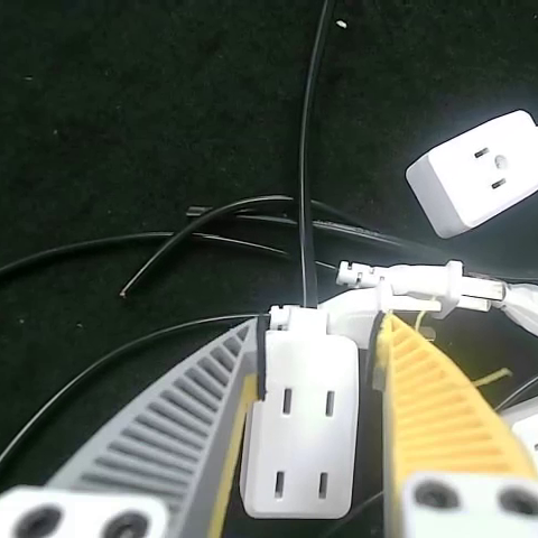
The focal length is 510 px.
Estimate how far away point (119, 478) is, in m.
0.08
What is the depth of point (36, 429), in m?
0.14
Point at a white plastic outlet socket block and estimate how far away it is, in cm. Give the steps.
Location: (494, 165)
Edges: (467, 132), (508, 208)
Span in pixels = √((508 - 467)² + (208 - 132)²) = 86 px
Real span ≈ 2.9 cm
Depth = focal length × real span / span in pixels = 510 × 2.9 / 86 = 17.2 cm
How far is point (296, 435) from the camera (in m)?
0.14
